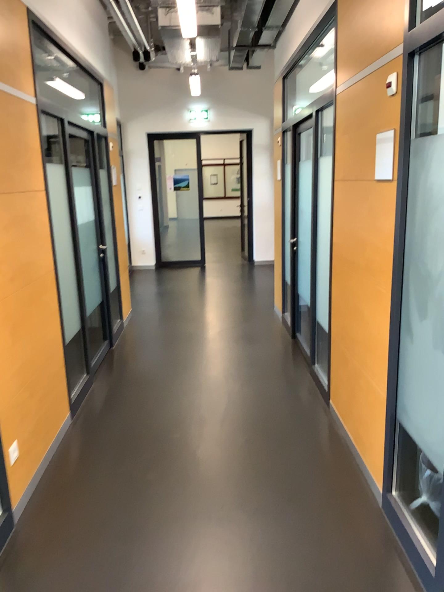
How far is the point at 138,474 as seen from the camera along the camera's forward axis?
109 inches

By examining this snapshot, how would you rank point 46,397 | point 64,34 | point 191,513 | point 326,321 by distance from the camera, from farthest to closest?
point 64,34, point 326,321, point 46,397, point 191,513

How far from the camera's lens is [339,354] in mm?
3086

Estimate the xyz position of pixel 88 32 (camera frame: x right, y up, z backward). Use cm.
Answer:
(-117, 227, -435)

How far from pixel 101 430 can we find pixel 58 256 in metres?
1.19

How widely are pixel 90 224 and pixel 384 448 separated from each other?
3205 mm

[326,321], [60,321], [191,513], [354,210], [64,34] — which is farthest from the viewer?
[64,34]

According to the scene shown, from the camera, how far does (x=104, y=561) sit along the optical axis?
7.02 ft

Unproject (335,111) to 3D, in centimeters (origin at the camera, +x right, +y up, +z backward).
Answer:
(68, 107, -295)

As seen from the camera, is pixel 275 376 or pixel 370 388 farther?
pixel 275 376

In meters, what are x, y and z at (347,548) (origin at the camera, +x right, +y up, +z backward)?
(0.56, -1.14, -2.18)

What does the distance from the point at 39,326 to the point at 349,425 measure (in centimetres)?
189

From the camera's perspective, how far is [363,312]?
257cm

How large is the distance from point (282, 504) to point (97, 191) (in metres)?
3.36

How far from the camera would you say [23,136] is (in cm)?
258

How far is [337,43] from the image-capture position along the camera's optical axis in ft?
9.51

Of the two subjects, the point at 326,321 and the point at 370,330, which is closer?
the point at 370,330

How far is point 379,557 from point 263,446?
101cm

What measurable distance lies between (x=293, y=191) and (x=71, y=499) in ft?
11.0

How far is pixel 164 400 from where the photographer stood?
12.1 feet

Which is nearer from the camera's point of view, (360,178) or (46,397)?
(360,178)

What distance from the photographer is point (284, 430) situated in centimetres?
319

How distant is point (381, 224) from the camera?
2281mm
